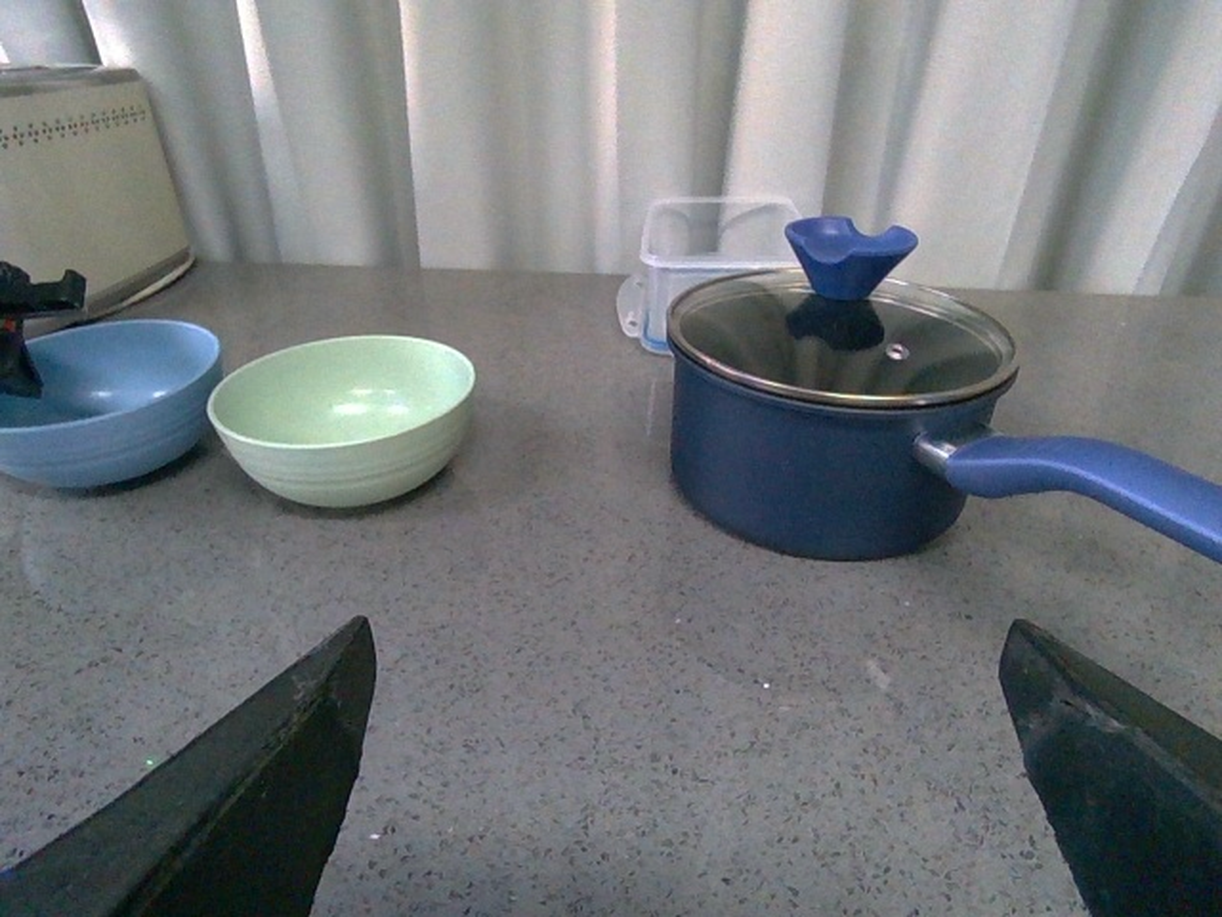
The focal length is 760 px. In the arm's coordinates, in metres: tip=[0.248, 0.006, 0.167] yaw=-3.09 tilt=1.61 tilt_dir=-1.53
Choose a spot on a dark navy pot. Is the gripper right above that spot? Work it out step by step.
Dark navy pot: pixel (839, 440)
Spot straight below the gripper: below the image
Gap right in the image ~ 0.088 m
Gap up in the image ~ 0.217 m
Image right, in the arm's axes = (cos(yaw), sin(yaw)) = (cos(-3.09), sin(-3.09)) = (-0.999, -0.052)
Image up, in the arm's axes = (-sin(yaw), cos(yaw)) = (0.052, -0.999)
Move = gap right * image right + gap up * image up = 0.088 * (-0.999, -0.052) + 0.217 * (0.052, -0.999) = (-0.077, -0.221) m
New position = tip + move = (0.248, 0.006) + (-0.077, -0.221) = (0.171, -0.215) m
Length of the move = sqrt((-0.077)**2 + (-0.221)**2) = 0.234 m
Lined up (within 0.02 m)? 0.234 >= 0.02, so no
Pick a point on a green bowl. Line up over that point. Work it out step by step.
Green bowl: pixel (342, 409)
Spot straight below the gripper: below the image
Gap right in the image ~ -0.173 m
Gap up in the image ~ 0.343 m
Image right, in the arm's axes = (cos(yaw), sin(yaw)) = (cos(-3.09), sin(-3.09)) = (-0.999, -0.052)
Image up, in the arm's axes = (-sin(yaw), cos(yaw)) = (0.052, -0.999)
Move = gap right * image right + gap up * image up = -0.173 * (-0.999, -0.052) + 0.343 * (0.052, -0.999) = (0.191, -0.334) m
New position = tip + move = (0.248, 0.006) + (0.191, -0.334) = (0.439, -0.328) m
Length of the move = sqrt(0.191**2 + (-0.334)**2) = 0.385 m
Lined up already (within 0.02 m)? 0.385 >= 0.02, so no
